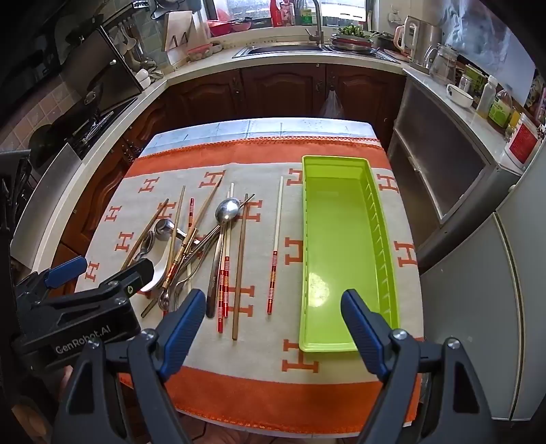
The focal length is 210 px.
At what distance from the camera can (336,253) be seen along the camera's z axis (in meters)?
0.292

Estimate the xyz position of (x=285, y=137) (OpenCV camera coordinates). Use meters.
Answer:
(0.028, -0.227, 0.446)

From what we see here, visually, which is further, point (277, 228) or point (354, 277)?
point (277, 228)

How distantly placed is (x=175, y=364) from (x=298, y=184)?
1.128 feet

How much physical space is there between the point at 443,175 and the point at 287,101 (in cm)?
72.0

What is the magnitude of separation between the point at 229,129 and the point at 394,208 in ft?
1.447

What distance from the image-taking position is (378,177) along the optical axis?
14.16 inches

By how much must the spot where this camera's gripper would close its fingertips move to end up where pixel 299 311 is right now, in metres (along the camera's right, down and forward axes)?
(0.033, 0.063, 0.130)

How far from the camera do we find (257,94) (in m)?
0.783

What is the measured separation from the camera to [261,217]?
1.108ft

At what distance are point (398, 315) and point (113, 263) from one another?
0.482 meters

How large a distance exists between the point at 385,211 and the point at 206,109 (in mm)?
922

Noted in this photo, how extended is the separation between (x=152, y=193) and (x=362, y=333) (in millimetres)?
466

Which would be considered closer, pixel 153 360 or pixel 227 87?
pixel 153 360

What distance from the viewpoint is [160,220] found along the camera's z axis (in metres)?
0.338

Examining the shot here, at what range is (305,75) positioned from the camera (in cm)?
69.3

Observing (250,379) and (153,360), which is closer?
(153,360)

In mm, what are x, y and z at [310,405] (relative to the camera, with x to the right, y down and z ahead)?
(46, 211, 192)

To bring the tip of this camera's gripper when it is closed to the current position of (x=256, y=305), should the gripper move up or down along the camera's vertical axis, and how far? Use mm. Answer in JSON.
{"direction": "down", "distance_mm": 58}

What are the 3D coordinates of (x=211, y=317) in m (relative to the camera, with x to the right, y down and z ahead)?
(-0.086, 0.113, 0.264)

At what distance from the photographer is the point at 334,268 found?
11.04 inches

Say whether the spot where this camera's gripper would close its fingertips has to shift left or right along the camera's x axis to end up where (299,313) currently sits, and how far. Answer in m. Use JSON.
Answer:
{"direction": "right", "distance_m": 0.032}

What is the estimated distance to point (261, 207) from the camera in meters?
0.348

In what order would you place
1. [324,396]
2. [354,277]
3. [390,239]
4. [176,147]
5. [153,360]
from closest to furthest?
1. [153,360]
2. [324,396]
3. [354,277]
4. [390,239]
5. [176,147]

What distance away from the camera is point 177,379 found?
21.7 centimetres

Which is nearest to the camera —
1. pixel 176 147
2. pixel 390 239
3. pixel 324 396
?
pixel 324 396

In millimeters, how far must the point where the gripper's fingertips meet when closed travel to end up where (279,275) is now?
159
